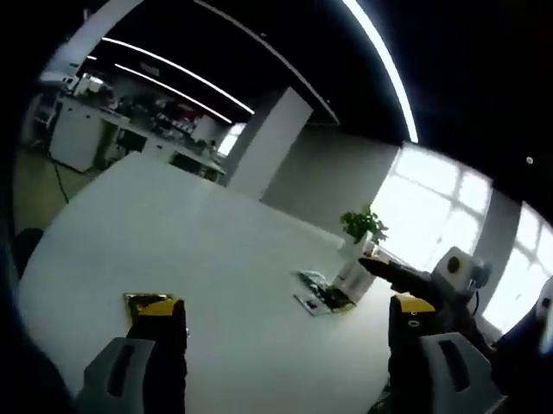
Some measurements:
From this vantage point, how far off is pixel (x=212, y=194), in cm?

77.0 cm

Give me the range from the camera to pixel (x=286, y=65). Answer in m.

2.166 m

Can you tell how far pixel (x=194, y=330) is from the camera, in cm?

15.2 cm

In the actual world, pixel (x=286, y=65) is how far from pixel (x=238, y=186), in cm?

220.5 cm

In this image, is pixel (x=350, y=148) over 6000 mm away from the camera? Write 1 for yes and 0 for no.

0

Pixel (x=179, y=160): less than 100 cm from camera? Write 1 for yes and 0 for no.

0

